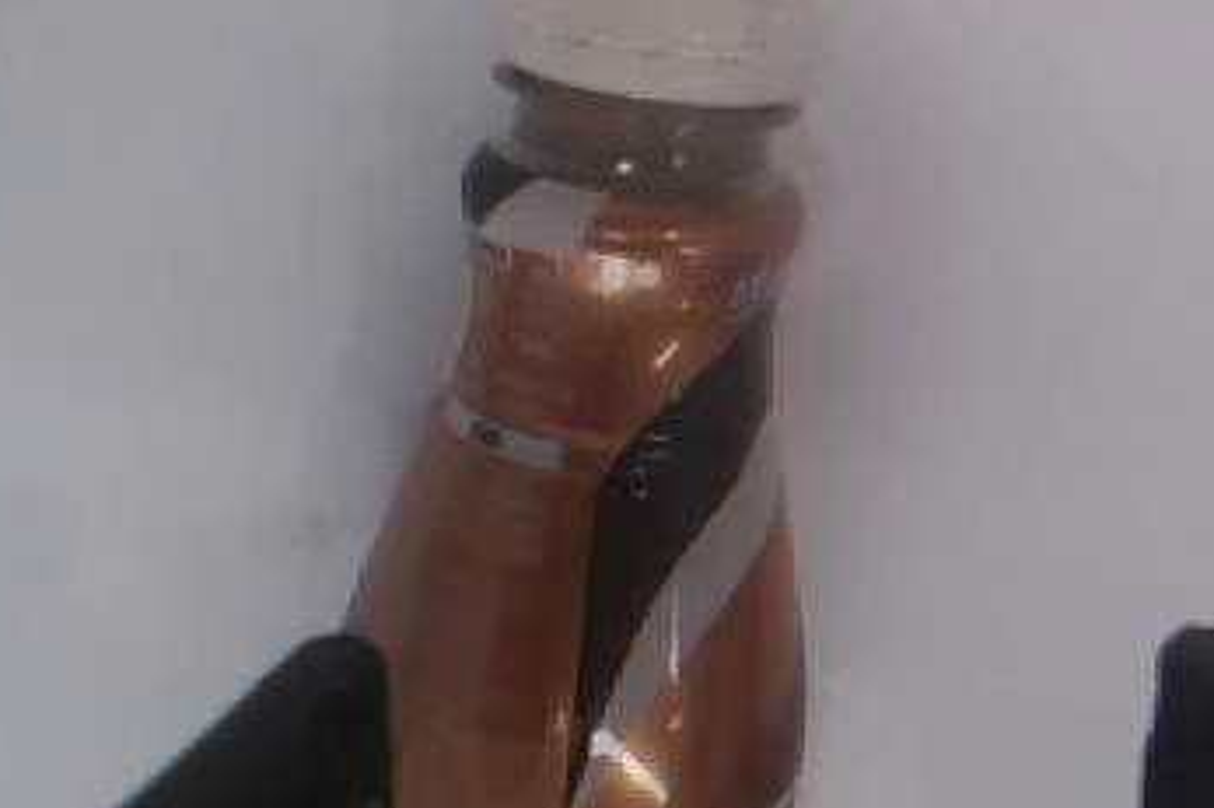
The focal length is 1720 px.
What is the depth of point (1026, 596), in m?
0.24
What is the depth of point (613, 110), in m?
0.17
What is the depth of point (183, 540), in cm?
22.8
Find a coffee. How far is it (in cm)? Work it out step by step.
Pixel: (613, 673)
Endpoints: (375, 542), (791, 559)
Span in pixels = sqrt((791 - 375)^2 + (559 - 542)^2) = 416 px
Actual span: about 4.7 cm
Distance from the camera = focal length * actual span / span in pixels = 1720 * 4.7 / 416 = 19.4 cm
